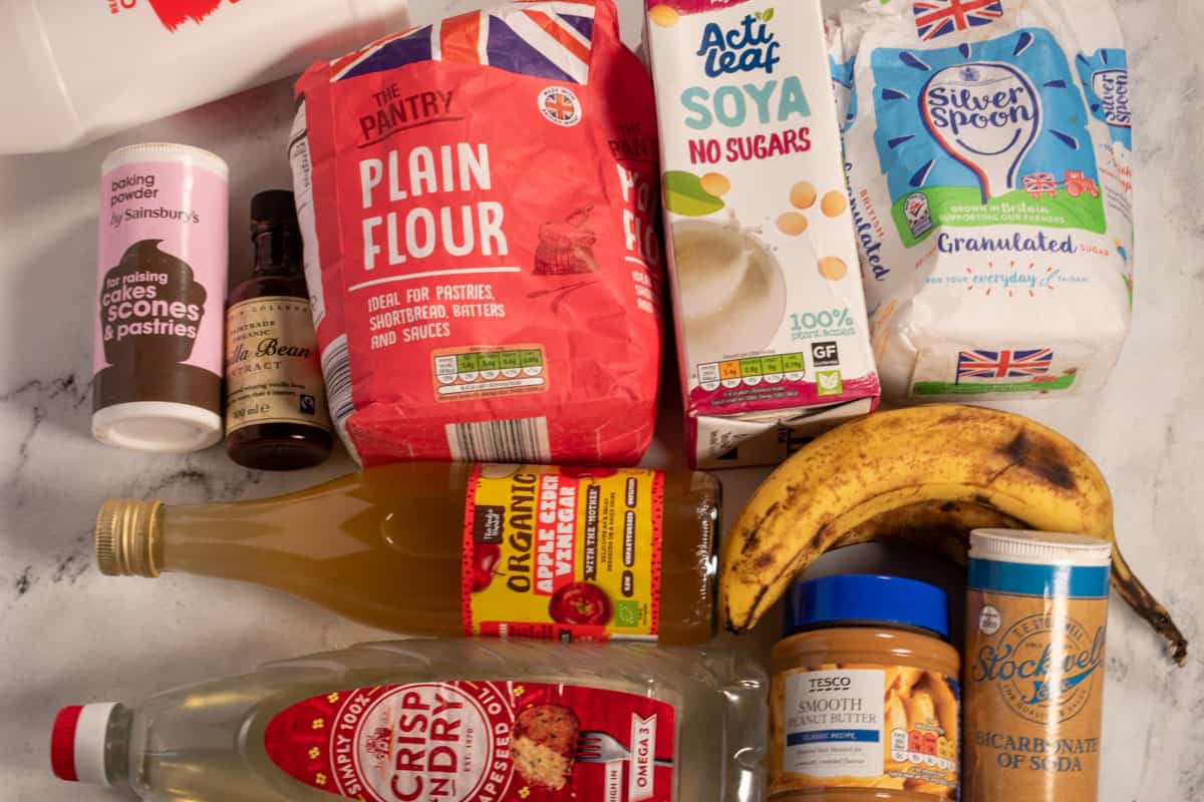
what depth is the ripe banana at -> around 72.0 cm
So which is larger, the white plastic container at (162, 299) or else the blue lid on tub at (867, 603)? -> the white plastic container
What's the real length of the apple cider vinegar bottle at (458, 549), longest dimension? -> around 25.4 cm
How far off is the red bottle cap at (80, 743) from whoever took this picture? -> around 70.0 cm
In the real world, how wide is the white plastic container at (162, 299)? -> around 5.5 cm
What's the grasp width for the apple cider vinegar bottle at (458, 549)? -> around 6.7 cm
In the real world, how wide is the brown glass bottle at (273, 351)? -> around 3.8 cm
